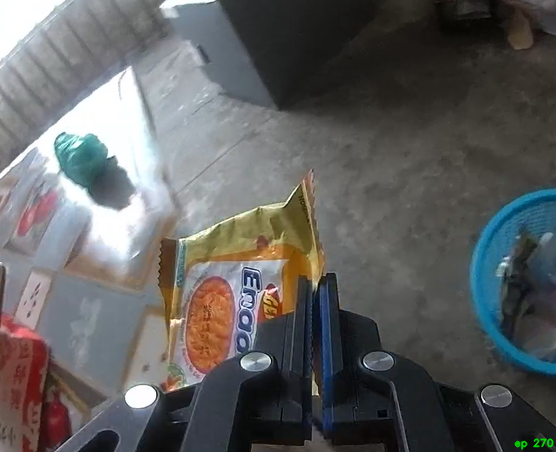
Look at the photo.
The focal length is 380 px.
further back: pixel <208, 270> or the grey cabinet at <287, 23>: the grey cabinet at <287, 23>
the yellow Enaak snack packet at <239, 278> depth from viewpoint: 13 cm
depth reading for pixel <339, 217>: 79 cm
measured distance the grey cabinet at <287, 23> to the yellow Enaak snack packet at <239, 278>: 101 cm
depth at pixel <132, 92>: 46 cm
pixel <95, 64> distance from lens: 198 cm
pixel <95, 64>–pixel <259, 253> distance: 239 cm
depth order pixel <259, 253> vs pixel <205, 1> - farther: pixel <205, 1>
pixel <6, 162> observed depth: 202 cm
